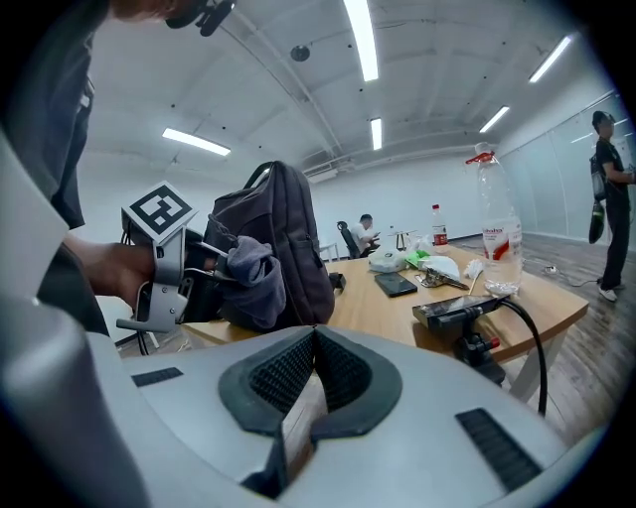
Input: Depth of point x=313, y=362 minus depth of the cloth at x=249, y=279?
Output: -79 millimetres
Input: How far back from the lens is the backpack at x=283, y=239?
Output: 269 millimetres
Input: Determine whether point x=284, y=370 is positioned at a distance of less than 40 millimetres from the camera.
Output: no
